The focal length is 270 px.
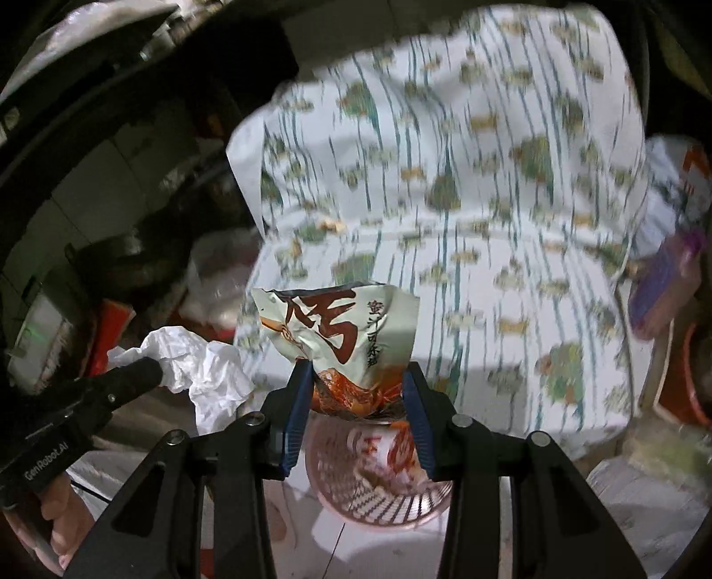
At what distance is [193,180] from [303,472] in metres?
0.678

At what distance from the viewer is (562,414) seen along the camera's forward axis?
0.203 meters

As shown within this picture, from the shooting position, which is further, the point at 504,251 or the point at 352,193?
the point at 352,193

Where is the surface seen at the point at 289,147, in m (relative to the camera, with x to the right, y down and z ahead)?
(-0.112, -0.255, 0.406)

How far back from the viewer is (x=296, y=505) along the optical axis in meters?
0.497

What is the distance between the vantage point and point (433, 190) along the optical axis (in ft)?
1.262

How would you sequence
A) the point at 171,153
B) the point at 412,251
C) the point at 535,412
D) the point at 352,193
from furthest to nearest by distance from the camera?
1. the point at 171,153
2. the point at 352,193
3. the point at 412,251
4. the point at 535,412

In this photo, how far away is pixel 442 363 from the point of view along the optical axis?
0.283 metres

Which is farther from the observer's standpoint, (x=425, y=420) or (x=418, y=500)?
(x=418, y=500)

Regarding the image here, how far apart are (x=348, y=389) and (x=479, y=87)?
347 millimetres

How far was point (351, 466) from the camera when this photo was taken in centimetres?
41.3

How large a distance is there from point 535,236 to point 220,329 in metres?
0.622

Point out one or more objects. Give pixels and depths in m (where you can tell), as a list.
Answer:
- printed snack wrapper [343, 338]: 0.107 m
- pink mesh trash basket [391, 503]

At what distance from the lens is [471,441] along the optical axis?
0.066 metres

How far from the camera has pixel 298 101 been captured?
0.373 meters

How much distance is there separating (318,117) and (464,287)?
347 millimetres

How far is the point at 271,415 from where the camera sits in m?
0.081

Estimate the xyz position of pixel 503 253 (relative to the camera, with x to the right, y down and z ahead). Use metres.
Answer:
(0.208, -0.062, 0.340)
